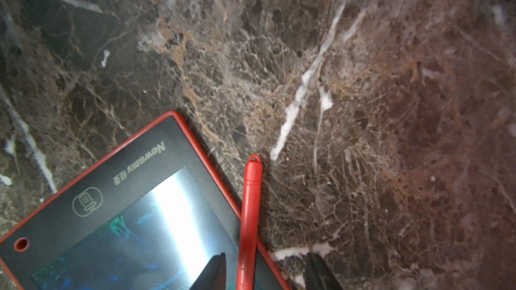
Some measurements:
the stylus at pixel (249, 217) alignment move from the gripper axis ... Left: 8mm, then up: 13mm
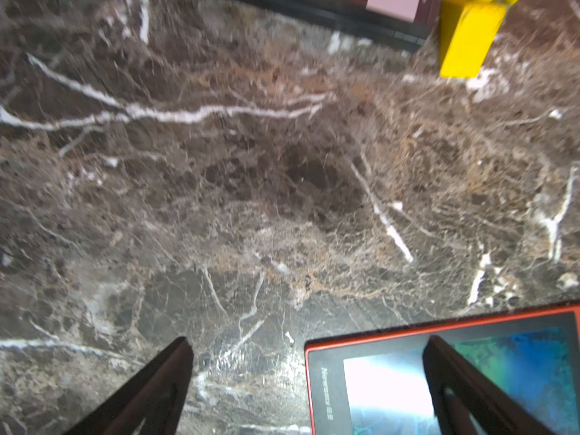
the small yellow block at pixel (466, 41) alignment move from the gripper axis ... Right: 114mm, then up: 111mm
